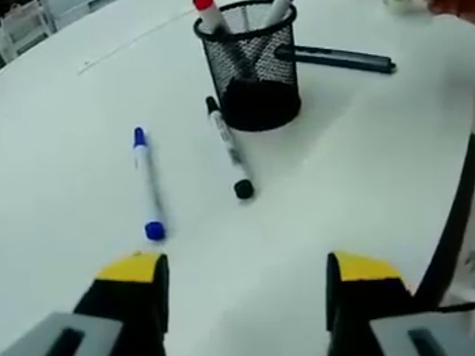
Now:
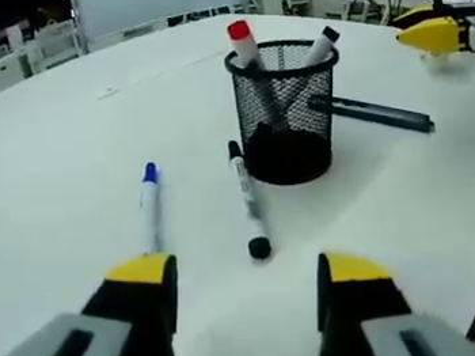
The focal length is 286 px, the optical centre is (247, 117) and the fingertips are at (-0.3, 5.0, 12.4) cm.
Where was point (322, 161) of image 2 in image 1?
[292, 106]
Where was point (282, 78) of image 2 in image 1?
[247, 38]
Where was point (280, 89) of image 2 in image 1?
[246, 48]
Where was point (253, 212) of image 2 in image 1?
[235, 158]
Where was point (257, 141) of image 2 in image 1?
[231, 95]
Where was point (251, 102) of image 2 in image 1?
[221, 62]
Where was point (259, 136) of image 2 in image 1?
[233, 90]
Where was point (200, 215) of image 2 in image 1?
[189, 167]
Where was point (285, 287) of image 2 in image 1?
[271, 221]
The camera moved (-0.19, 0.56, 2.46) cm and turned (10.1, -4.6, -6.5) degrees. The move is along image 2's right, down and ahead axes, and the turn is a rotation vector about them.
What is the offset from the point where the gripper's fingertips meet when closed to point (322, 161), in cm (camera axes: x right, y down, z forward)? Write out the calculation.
In image 1: (292, 106)
Lens distortion: small
Corrected for the turn = (292, 106) rotated by (-10.1, 4.6, 6.5) degrees = (315, 163)
Parallax in x = 315 - 322 = -7 px, too small to triangulate
Depth: about 22.6 cm
Right of the camera: about 6.1 cm
Down from the camera: about 3.6 cm
Offset = (right, down, depth) - fingertips = (6.1, 3.6, 22.6) - (-0.3, 5.0, 12.4) = (6.4, -1.4, 10.2) cm
Between the fingers? no
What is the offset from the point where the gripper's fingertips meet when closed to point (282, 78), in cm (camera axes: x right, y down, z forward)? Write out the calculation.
In image 1: (247, 38)
Lens distortion: too large to triangulate
Depth: about 18.0 cm
Right of the camera = (x - centre x) * depth / focal length = (282 - 247) * 18.0 / 286 = 2.2 cm
Down from the camera = (y - centre y) * depth / focal length = (78 - 117) * 18.0 / 286 = -2.5 cm
Offset = (right, down, depth) - fingertips = (2.2, -2.5, 18.0) - (-0.3, 5.0, 12.4) = (2.5, -7.5, 5.6) cm
Between the fingers? no
